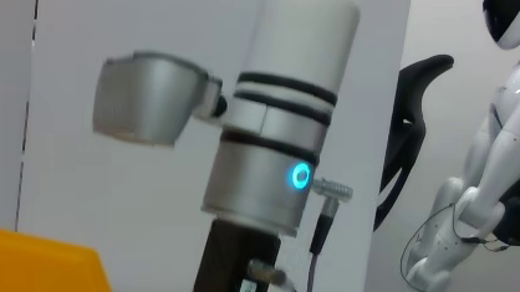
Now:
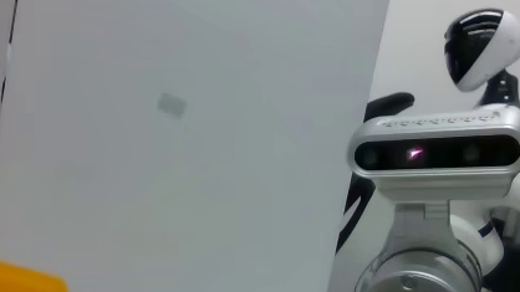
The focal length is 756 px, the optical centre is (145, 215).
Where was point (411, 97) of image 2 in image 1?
[450, 59]
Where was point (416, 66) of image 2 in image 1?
[454, 27]
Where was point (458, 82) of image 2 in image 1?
[498, 40]
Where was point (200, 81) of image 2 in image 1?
[229, 48]
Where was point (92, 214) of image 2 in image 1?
[126, 190]
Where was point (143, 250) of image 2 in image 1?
[179, 223]
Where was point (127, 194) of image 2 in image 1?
[160, 168]
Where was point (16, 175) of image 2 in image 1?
[49, 155]
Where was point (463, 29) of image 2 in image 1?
out of view
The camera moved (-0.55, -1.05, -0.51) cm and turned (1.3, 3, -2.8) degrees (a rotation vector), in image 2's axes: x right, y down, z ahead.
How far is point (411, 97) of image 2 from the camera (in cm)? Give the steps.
Match in image 1: (450, 59)
Lens distortion: small
Corrected for the turn = (450, 59) rotated by (-1.3, -3, 2.8) degrees = (410, 93)
Parallax in y = 93 - 97 = -4 px, too small to triangulate
Estimated depth: about 204.6 cm
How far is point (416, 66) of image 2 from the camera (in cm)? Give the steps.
Match in image 1: (454, 27)
Lens distortion: small
Corrected for the turn = (454, 27) rotated by (-1.3, -3, 2.8) degrees = (415, 63)
Parallax in y = 63 - 66 = -3 px, too small to triangulate
Estimated depth: about 235.1 cm
